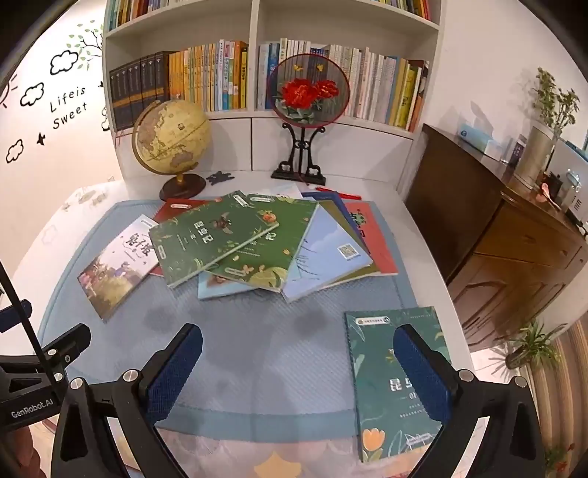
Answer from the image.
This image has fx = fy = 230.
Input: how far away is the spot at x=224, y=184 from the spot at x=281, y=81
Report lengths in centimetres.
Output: roughly 32.5 cm
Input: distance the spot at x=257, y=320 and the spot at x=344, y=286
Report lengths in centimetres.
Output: roughly 15.2 cm
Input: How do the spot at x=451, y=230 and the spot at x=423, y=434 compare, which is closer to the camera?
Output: the spot at x=423, y=434
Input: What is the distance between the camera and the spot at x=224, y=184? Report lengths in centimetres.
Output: roughly 61.3 cm
